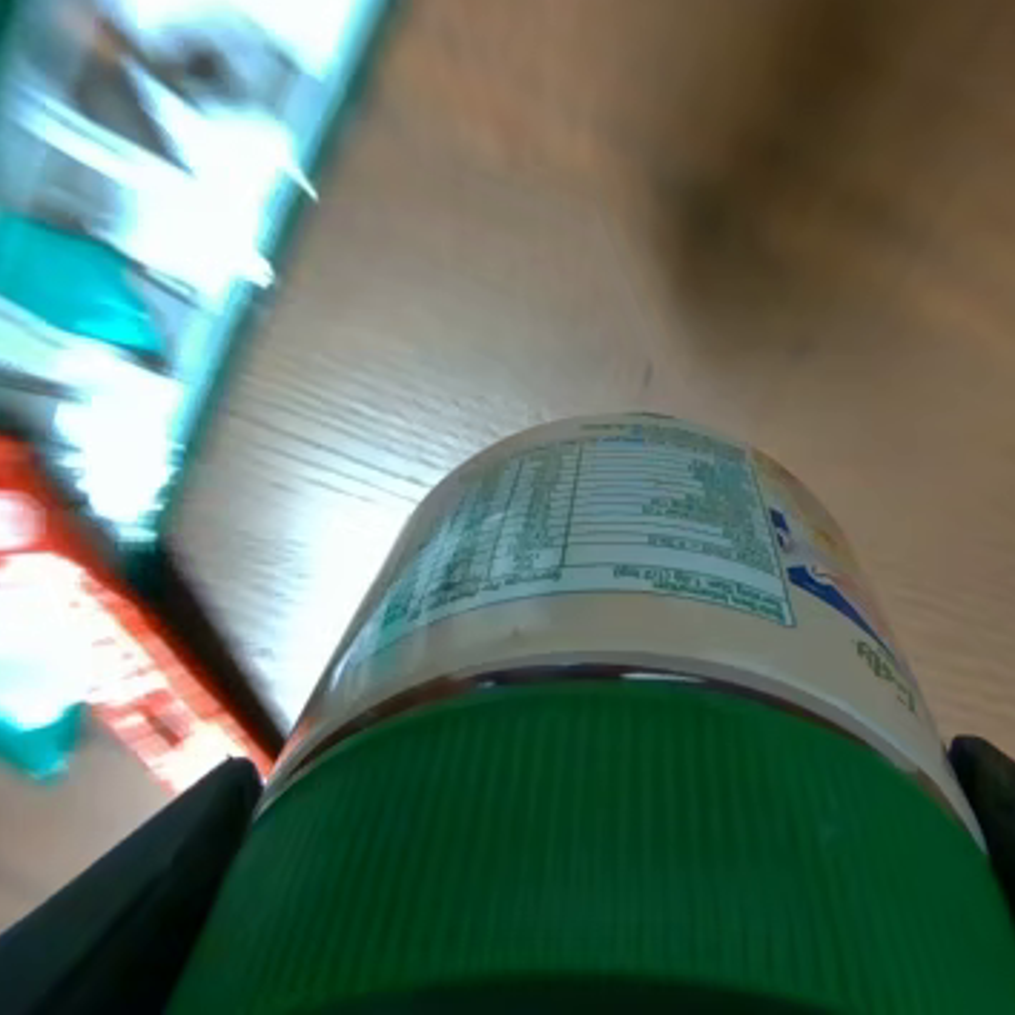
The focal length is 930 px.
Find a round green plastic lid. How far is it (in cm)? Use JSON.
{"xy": [580, 844], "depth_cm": 5.7}
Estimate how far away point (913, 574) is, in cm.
24.0
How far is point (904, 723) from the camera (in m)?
0.08
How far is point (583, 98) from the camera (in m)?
0.21
